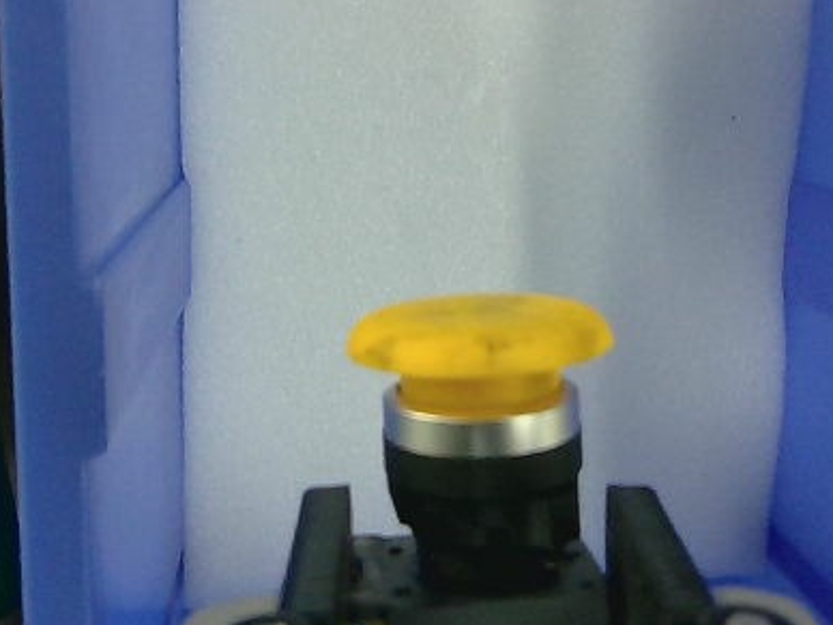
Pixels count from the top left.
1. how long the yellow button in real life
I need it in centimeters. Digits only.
3.8
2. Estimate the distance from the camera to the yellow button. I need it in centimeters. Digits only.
14.9
